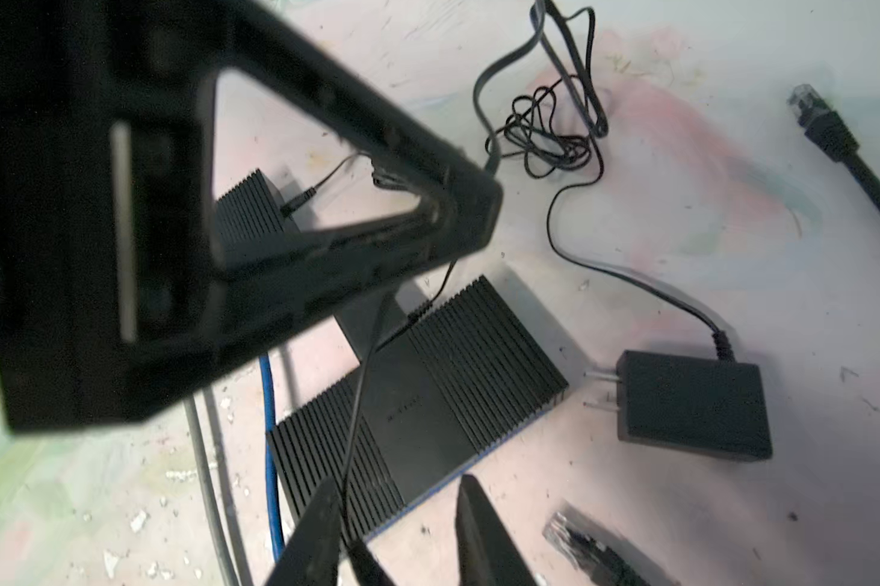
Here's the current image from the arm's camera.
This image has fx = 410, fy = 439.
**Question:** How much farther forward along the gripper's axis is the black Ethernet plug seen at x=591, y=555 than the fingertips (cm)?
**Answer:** 3.6

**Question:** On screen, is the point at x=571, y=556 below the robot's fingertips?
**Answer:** yes

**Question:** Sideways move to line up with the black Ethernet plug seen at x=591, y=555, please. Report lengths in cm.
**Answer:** right by 8.3

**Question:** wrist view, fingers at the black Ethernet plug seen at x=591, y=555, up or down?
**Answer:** down

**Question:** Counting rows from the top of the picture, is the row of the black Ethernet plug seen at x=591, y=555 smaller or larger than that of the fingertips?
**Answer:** larger

